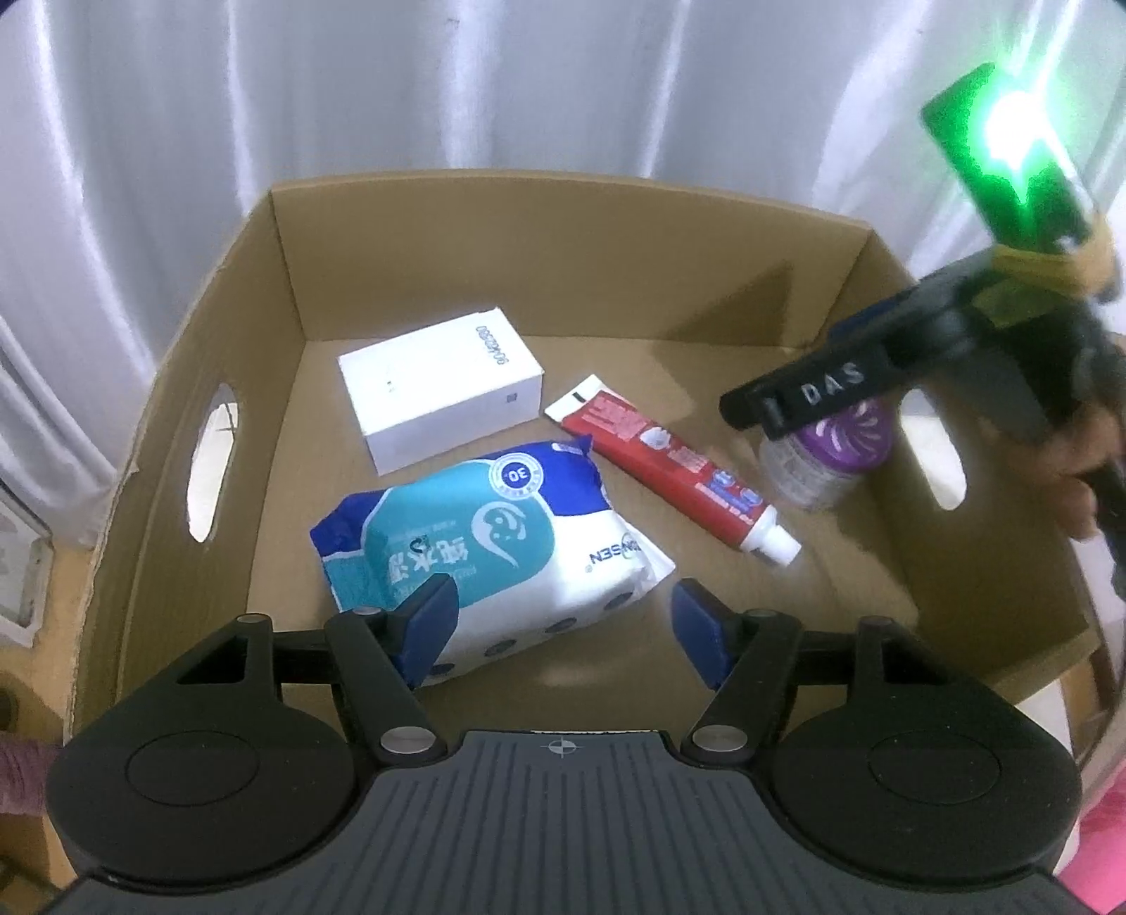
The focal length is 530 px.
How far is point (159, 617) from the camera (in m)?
0.140
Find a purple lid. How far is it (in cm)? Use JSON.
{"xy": [854, 440], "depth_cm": 24.8}
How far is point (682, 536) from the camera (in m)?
0.272
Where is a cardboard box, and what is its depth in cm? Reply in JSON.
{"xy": [674, 293], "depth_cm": 32.2}
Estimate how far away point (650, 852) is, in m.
0.044
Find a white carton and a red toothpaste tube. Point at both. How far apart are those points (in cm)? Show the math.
White carton: pixel (435, 388), depth ≈ 25.7 cm
Red toothpaste tube: pixel (709, 493), depth ≈ 26.3 cm
Gap in the image plane ≈ 14.7 cm
Depth gap = 26.3 − 25.7 = 0.6 cm
Straight-line distance = √(gap in the image plane² + depth gap²) = √(14.7² + 0.6²) = 14.7 cm
